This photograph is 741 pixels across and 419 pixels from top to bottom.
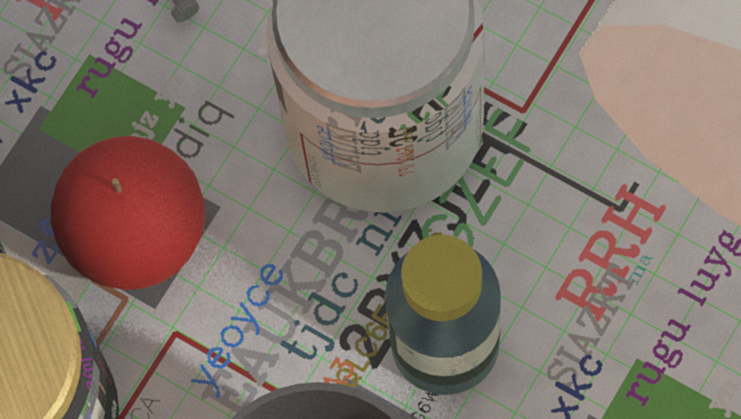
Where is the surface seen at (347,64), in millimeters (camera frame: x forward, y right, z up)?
(983, -9, 54)

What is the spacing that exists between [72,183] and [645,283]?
0.774ft

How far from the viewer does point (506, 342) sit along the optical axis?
1071mm

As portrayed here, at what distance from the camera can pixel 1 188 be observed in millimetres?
1101

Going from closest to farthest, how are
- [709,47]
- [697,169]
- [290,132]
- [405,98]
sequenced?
1. [709,47]
2. [697,169]
3. [405,98]
4. [290,132]

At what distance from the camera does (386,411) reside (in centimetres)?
96.6

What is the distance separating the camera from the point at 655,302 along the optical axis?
3.524 feet

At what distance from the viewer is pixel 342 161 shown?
103.4 cm

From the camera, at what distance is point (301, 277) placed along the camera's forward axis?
3.556 ft

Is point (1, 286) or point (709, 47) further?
point (1, 286)

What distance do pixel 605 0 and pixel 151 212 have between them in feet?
0.727

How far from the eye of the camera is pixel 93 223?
1.038 m

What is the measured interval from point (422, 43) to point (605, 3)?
15.7 cm

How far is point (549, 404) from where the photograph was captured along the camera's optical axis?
1062 millimetres

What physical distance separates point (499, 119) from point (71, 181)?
18.3 cm

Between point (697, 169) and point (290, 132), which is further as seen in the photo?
point (290, 132)

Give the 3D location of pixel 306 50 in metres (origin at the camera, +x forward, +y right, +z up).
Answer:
(0.985, -0.024, 0.060)
